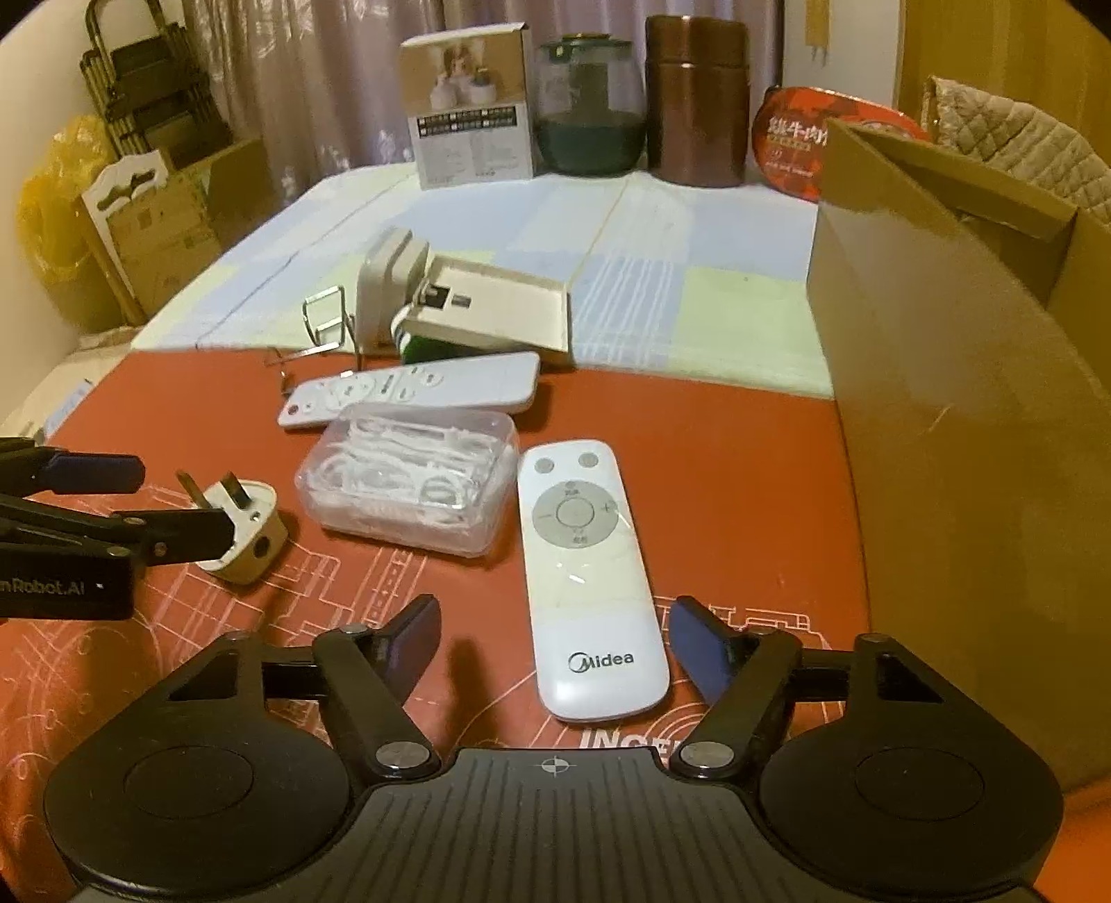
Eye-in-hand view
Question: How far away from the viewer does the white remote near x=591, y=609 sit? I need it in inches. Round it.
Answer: Approximately 7 inches.

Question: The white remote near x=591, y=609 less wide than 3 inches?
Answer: Yes.

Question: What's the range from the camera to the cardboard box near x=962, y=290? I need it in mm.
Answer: Its depth is about 102 millimeters.

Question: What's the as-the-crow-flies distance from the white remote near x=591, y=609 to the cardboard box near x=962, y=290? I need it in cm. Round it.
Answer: I get 15 centimeters.

